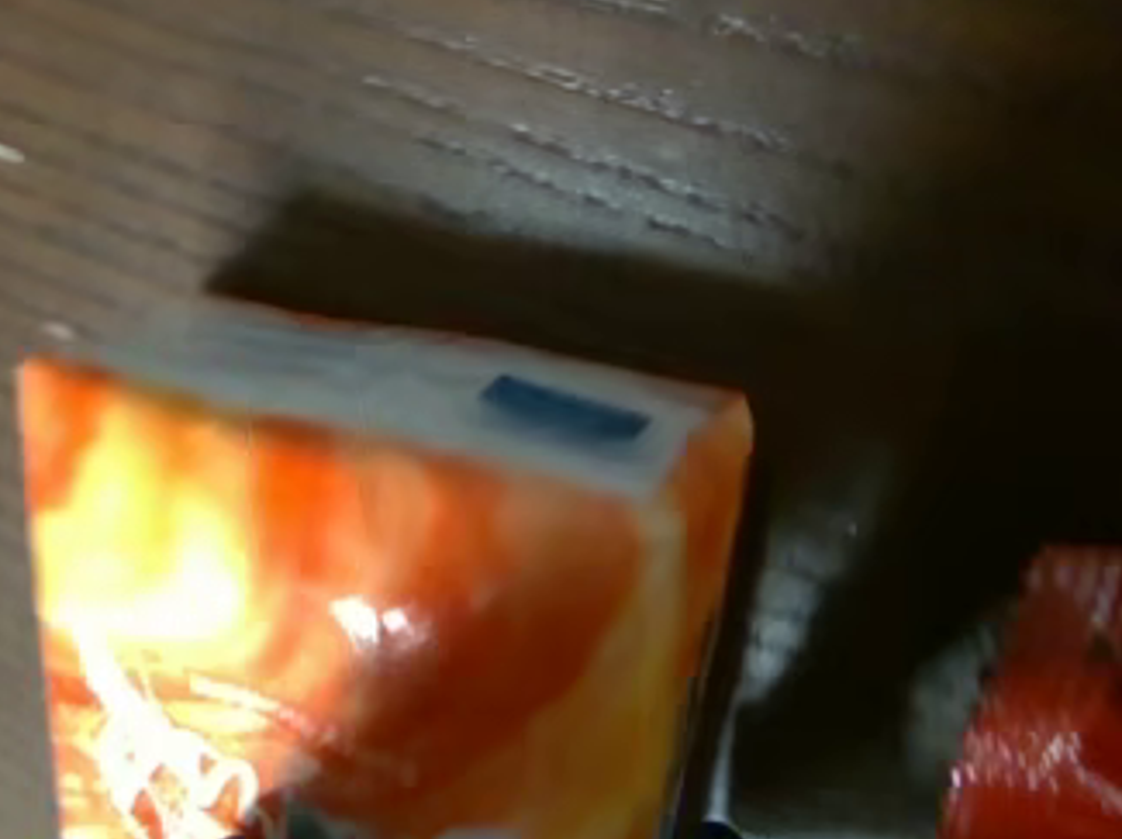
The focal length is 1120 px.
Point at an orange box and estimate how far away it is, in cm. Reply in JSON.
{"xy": [384, 526], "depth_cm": 7.5}
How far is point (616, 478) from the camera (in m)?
0.072
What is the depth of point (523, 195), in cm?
8.8
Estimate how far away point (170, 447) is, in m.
0.080
